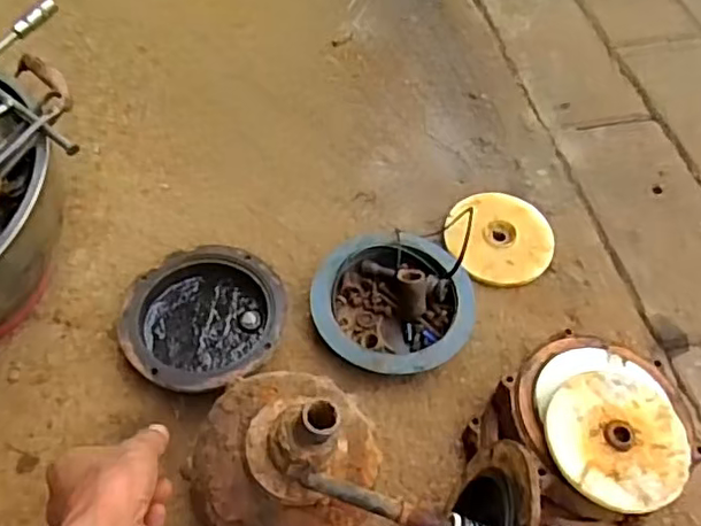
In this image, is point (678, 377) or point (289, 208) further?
point (289, 208)

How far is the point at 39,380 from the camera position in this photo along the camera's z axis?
628 mm

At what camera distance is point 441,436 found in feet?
1.99

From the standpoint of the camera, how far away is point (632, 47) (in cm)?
92.7

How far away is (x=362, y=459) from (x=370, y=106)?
1.497ft

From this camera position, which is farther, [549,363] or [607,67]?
[607,67]

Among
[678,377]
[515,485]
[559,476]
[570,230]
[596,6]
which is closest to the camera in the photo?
[515,485]

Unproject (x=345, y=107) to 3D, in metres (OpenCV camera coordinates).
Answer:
(-0.006, -0.192, 0.842)

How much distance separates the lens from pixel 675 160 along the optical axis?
2.642 ft

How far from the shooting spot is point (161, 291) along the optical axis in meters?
0.66

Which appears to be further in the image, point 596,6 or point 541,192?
point 596,6

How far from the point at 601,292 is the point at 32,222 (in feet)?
1.78

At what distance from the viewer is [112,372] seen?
0.63 meters

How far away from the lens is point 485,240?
71.3 centimetres

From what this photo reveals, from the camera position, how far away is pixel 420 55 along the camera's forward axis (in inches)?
35.50

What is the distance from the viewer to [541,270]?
701 mm

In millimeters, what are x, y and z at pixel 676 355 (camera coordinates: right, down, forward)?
(318, 90, 665)

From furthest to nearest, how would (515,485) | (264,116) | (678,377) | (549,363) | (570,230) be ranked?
(264,116), (570,230), (678,377), (549,363), (515,485)

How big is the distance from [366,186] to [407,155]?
0.07m

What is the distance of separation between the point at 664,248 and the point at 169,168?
55.5 cm

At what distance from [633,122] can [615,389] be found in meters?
0.43

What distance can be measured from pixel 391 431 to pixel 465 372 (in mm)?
91

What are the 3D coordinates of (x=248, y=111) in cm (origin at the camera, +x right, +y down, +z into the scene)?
(-12.5, -18.5, 83.5)
